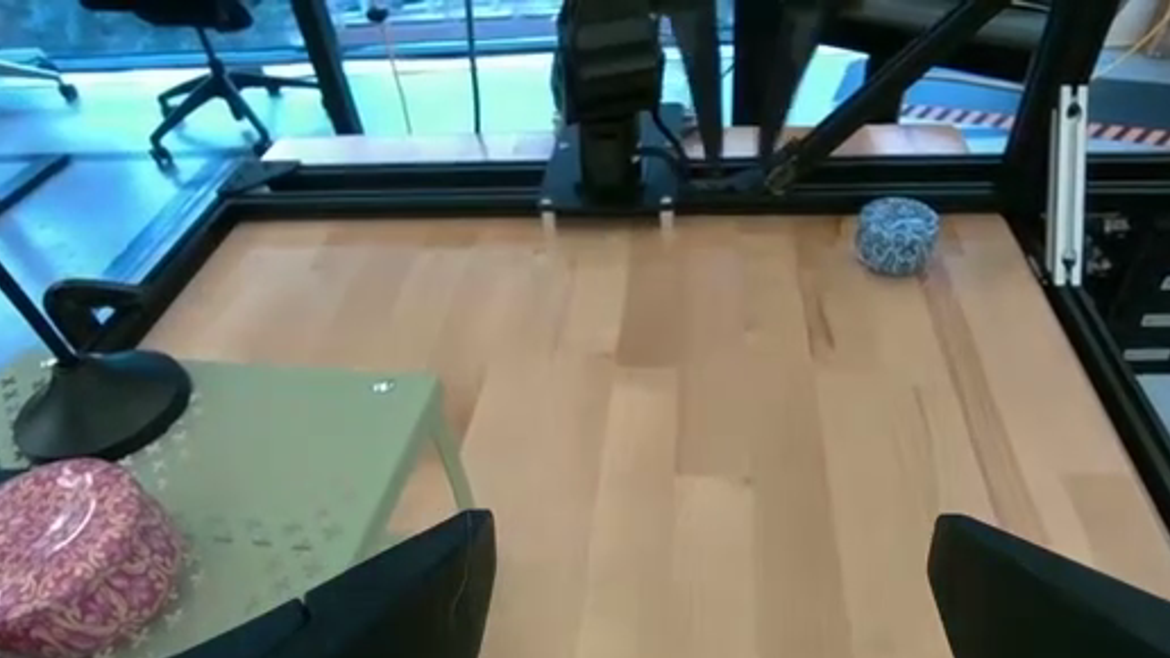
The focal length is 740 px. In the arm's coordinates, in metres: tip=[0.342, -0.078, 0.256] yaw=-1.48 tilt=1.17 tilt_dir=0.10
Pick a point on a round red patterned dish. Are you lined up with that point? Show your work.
Round red patterned dish: at (48, 575)
Spot straight below the gripper: below the picture
Offset right in the picture ≈ -0.190 m
Offset up in the picture ≈ 0.060 m
Picture right, in the arm's axes = (cos(yaw), sin(yaw)) = (cos(-1.48), sin(-1.48)) = (0.091, -0.996)
Picture up, in the arm's axes = (-sin(yaw), cos(yaw)) = (0.996, 0.091)
Move = offset right × picture right + offset up × picture up = -0.190 × (0.091, -0.996) + 0.060 × (0.996, 0.091) = (0.042, 0.195) m
Target = tip + move = (0.342, -0.078) + (0.042, 0.195) = (0.384, 0.117) m
Distance to move = √(0.042² + 0.195²) = 0.199 m
Lined up (within 0.02 m)? 0.199 ≥ 0.02, so no
